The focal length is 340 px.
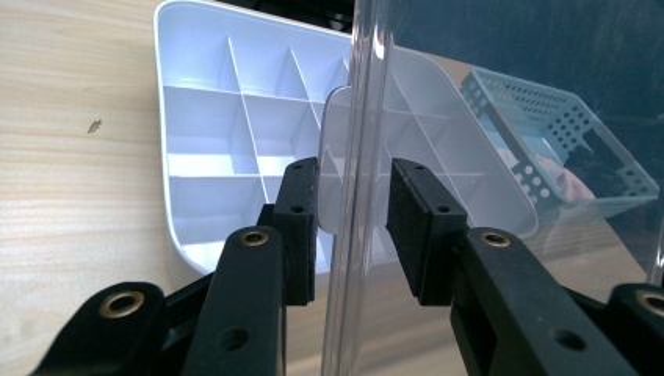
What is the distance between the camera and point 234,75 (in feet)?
0.943

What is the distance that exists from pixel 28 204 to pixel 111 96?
0.111 metres

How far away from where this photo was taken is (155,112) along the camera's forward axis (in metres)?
0.293

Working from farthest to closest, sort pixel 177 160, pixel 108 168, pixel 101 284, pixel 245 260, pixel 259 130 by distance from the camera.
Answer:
pixel 259 130
pixel 177 160
pixel 108 168
pixel 101 284
pixel 245 260

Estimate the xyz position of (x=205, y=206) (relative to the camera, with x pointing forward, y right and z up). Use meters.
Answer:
(0.239, -0.089, -0.013)

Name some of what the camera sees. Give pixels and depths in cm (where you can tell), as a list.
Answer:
- blue basket [550, 127]
- white divided tray [237, 132]: 28.0 cm
- clear lid [360, 118]
- wooden bench [69, 157]: 24.0 cm

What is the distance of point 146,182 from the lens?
254 mm

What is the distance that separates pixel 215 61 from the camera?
31.7 cm

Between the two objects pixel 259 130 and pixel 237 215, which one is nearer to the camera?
pixel 237 215

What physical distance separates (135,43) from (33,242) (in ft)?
0.694

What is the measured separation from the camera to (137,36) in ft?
1.090

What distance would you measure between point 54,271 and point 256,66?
0.237 metres

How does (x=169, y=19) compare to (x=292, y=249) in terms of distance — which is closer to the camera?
(x=292, y=249)

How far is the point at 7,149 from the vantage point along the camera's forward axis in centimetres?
22.5

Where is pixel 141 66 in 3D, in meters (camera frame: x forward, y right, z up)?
(0.314, -0.177, 0.113)

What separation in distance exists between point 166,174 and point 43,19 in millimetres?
245

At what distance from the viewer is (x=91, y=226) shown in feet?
0.727

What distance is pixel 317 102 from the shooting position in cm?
30.2
